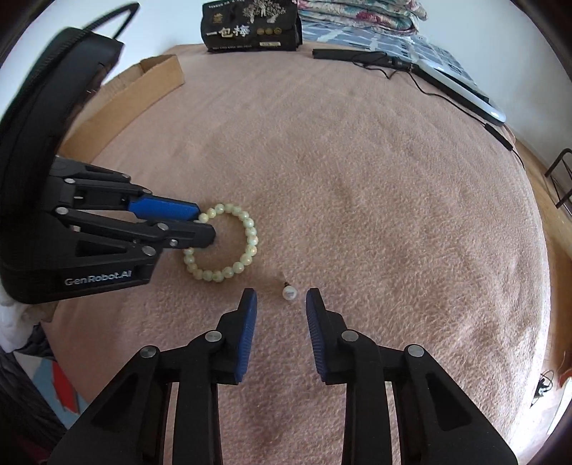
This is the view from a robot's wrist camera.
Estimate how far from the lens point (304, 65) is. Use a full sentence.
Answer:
The estimated depth of point (304, 65) from the camera is 0.298 meters.
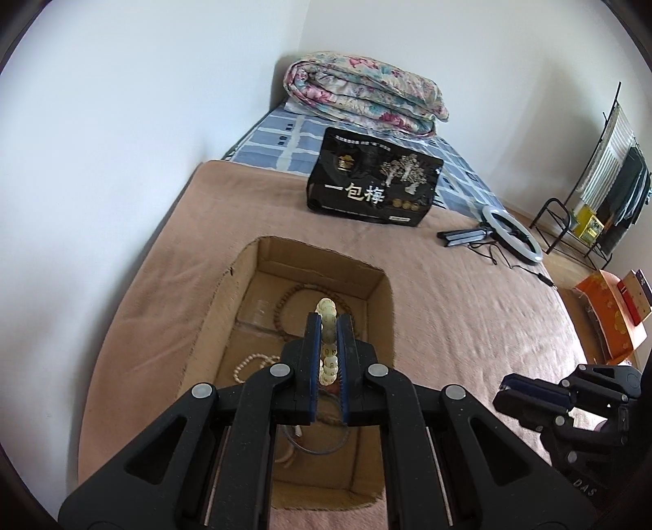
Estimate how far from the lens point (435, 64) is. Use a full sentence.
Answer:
The estimated depth of point (435, 64) from the camera is 1.076 meters.
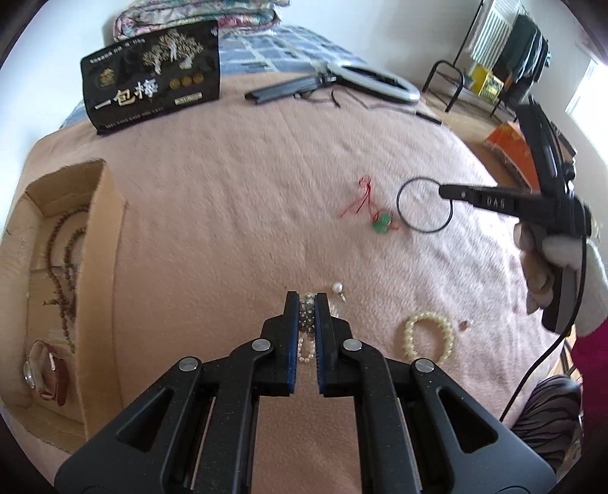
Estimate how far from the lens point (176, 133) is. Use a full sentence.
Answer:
The estimated depth of point (176, 133) from the camera is 0.273 meters.
